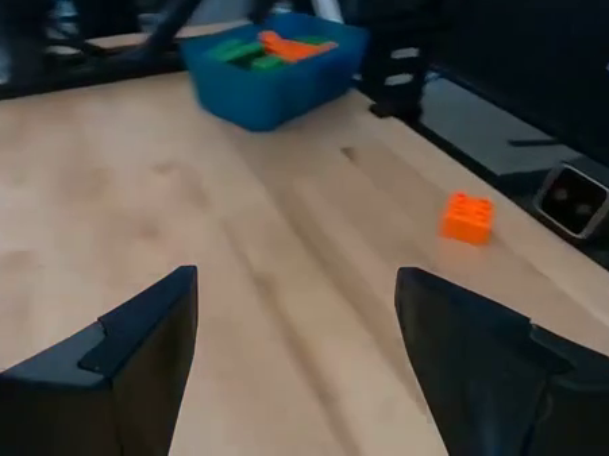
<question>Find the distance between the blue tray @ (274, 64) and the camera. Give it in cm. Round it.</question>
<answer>Maybe 44cm.</answer>
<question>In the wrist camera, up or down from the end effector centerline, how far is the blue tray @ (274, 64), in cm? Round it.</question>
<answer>5cm up in the tool frame.</answer>
